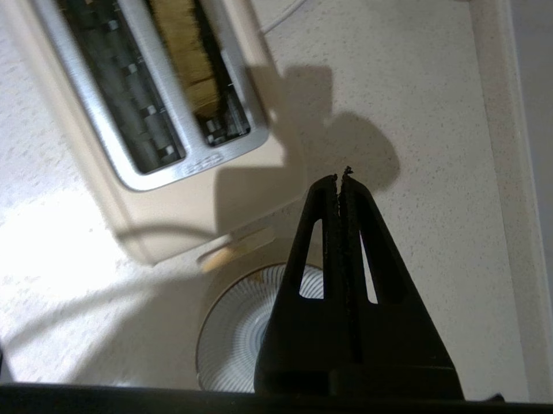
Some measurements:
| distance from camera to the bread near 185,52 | 210 mm |
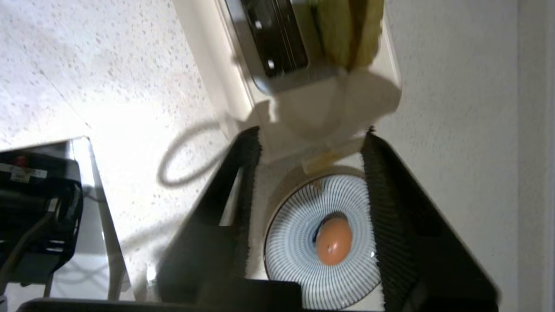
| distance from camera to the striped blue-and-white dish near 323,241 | 373 mm |
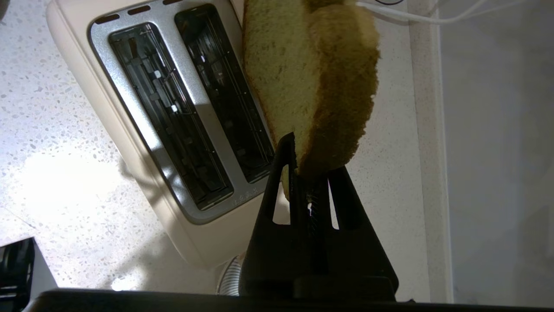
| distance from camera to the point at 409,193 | 555 mm |
